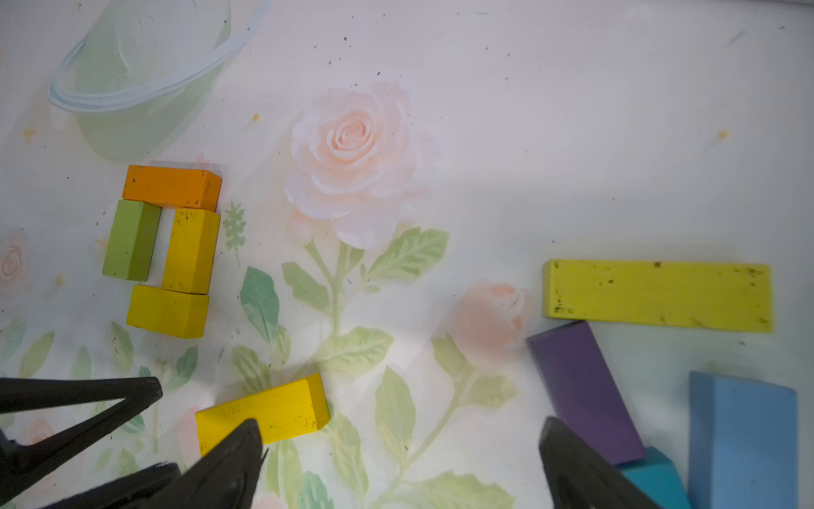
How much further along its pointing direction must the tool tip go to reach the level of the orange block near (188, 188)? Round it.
15 centimeters
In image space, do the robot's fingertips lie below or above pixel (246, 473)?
above
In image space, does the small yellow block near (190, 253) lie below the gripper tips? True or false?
false
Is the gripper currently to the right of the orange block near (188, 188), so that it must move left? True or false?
true
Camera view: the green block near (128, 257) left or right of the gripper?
left
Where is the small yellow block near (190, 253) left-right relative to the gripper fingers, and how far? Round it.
16 centimeters left
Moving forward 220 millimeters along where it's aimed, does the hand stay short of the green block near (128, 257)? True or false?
false
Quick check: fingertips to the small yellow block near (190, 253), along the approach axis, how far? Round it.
13 centimeters
